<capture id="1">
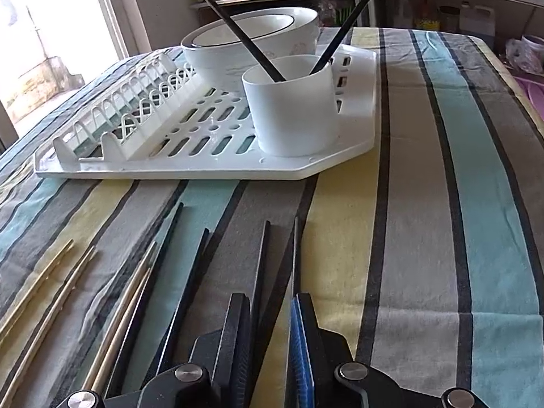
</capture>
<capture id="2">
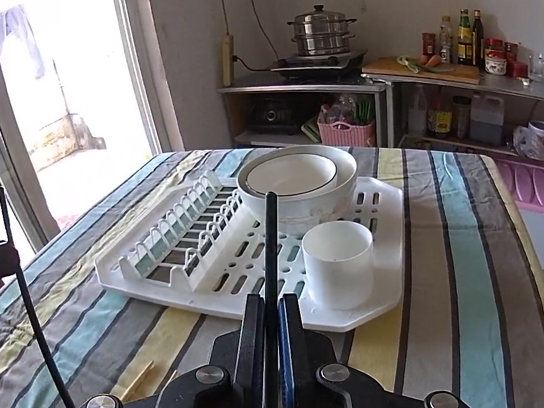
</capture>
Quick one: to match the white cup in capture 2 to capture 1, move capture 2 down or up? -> up
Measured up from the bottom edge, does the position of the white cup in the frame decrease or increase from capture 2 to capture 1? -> increase
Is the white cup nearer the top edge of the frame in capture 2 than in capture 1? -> no
